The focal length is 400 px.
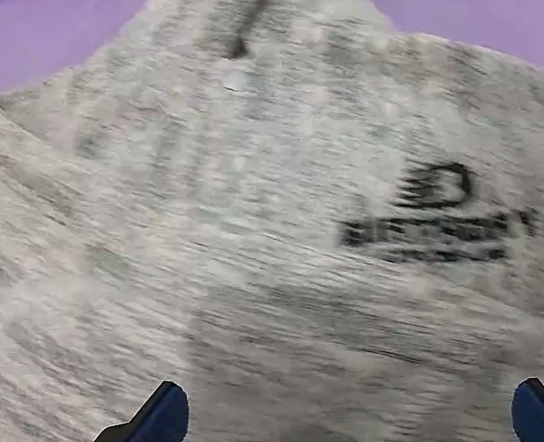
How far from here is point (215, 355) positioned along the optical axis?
0.15 meters

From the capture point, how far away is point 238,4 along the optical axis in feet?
0.76

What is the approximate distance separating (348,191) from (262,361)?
0.08 metres

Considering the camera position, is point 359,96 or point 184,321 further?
point 359,96

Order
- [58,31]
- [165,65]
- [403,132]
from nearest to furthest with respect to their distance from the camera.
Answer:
[403,132]
[165,65]
[58,31]

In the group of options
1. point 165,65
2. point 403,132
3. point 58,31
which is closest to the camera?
point 403,132

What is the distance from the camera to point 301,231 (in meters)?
0.17

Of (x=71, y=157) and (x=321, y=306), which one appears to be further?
(x=71, y=157)

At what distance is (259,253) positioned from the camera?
0.17 m

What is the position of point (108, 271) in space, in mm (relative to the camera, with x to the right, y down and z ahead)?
(-77, 21, 172)

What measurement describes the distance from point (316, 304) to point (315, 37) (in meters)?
0.15

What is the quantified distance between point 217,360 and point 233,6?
8.22 inches

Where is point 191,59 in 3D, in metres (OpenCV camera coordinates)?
(-0.050, -0.096, 0.220)

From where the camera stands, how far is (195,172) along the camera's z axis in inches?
7.36

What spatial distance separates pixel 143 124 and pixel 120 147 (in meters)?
0.02

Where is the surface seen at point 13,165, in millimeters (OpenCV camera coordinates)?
(-167, -40, 213)

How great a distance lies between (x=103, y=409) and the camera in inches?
5.50

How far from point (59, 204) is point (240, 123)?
0.11 metres

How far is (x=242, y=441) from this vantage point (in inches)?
5.17

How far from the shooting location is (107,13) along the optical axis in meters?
0.32

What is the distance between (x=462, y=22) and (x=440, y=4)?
0.03 m

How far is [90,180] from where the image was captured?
0.647 feet
